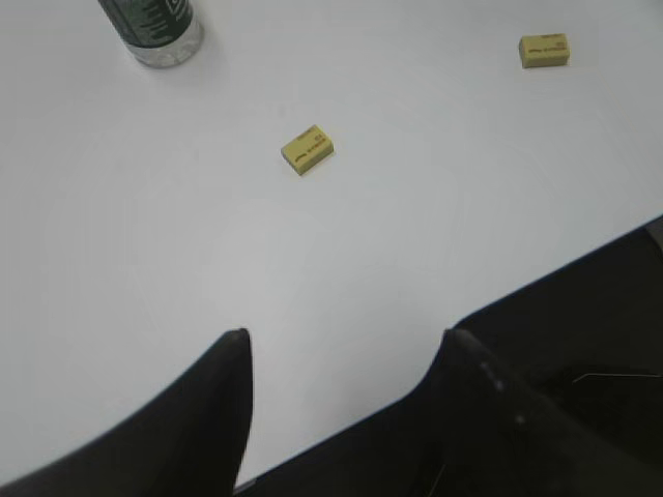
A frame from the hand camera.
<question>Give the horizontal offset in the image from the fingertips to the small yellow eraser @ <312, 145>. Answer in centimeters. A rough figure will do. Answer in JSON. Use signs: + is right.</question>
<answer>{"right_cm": -2}</answer>
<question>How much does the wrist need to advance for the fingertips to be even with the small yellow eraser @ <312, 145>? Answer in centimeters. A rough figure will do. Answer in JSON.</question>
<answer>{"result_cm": 26}</answer>
